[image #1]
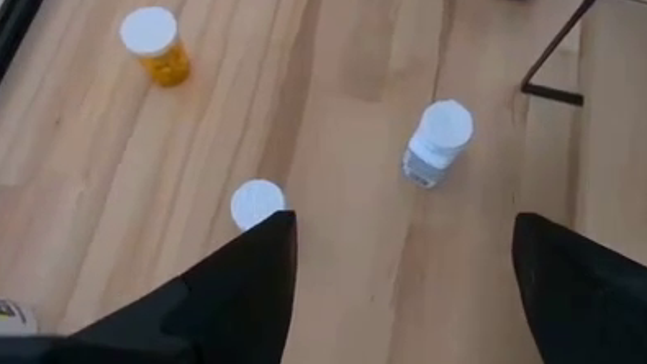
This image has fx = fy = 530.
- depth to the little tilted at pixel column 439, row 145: 39.3 cm
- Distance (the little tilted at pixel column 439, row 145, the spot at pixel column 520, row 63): 18.2 cm
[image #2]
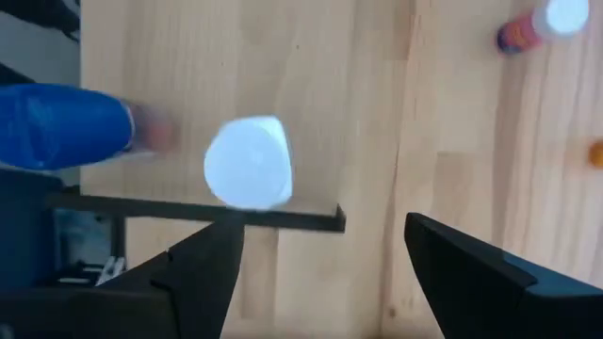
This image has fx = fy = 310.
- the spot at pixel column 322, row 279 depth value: 38.6 cm
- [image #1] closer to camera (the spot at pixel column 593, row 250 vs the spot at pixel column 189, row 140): The spot at pixel column 593, row 250
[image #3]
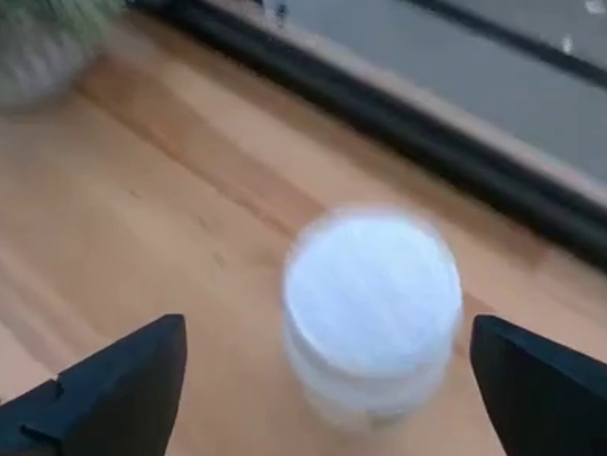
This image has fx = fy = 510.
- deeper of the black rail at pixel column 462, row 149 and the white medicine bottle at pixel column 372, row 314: The black rail
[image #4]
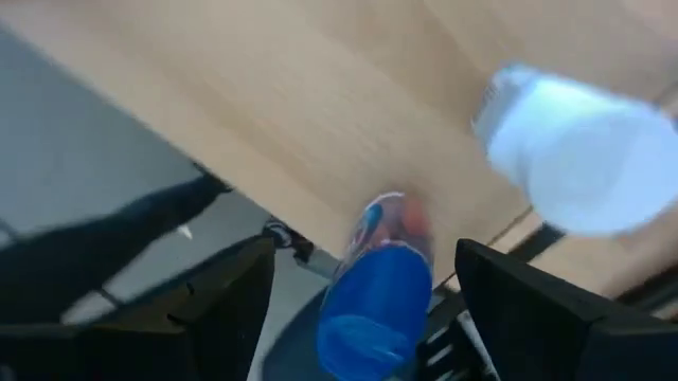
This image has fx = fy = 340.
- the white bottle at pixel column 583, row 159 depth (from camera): 9.7 cm
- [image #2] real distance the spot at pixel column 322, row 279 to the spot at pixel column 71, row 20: 119.4 cm
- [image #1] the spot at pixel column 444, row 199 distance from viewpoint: 46.6 cm
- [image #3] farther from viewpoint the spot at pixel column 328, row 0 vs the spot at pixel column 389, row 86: The spot at pixel column 328, row 0
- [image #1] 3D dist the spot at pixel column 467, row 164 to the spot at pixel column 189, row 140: 25.2 cm
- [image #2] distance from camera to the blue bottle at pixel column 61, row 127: 13.3 cm
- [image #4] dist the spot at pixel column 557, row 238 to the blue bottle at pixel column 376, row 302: 9.2 cm
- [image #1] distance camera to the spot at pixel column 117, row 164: 47.6 cm
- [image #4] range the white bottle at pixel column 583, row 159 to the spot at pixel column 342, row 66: 12.1 cm
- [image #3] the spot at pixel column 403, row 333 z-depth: 12.0 cm
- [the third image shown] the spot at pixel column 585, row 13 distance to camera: 140.7 cm
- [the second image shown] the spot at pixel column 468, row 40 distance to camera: 35.3 cm
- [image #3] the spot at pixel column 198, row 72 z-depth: 29.5 cm
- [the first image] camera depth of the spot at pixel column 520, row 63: 50.8 cm
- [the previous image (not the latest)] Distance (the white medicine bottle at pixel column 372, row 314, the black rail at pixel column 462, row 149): 14.1 cm
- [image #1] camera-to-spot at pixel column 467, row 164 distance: 47.5 cm
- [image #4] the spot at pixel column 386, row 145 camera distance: 19.2 cm
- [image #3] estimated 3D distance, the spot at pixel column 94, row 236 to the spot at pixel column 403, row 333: 18.2 cm
